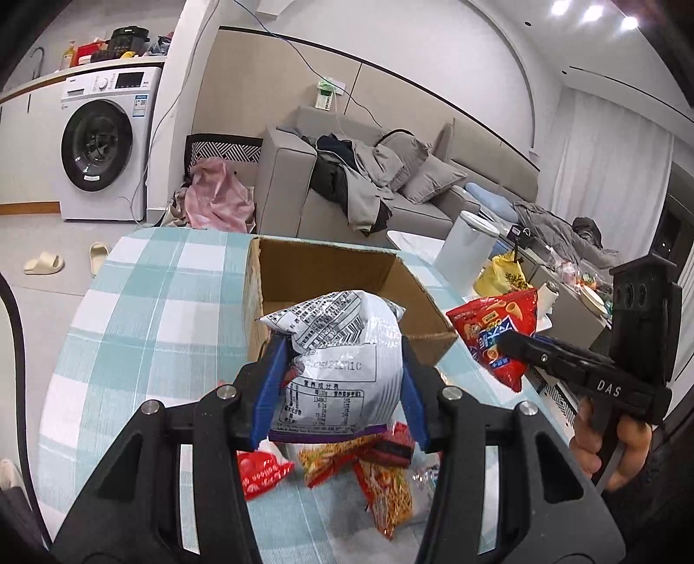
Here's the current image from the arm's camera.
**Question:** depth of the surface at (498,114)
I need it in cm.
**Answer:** That's 202.1 centimetres.

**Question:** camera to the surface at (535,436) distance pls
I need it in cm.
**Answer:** It's roughly 5.0 centimetres from the lens.

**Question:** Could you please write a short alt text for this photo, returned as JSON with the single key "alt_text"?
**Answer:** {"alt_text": "A black gripper holds a snack packet above a checked tablecloth, with a living area in the background."}

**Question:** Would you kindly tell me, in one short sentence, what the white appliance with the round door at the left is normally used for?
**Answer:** It is normally used for washing clothes.

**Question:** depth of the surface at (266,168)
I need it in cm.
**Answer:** It's about 123.2 centimetres away.

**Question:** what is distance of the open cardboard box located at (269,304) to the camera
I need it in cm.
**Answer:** The open cardboard box located at (269,304) sits about 35.2 centimetres away.

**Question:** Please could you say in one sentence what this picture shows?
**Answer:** A black gripper holds a packaged item over a checked cloth with an open cardboard box and colourful packets, while a second hand-held gripper holds a red packet in a room with a grey sofa.

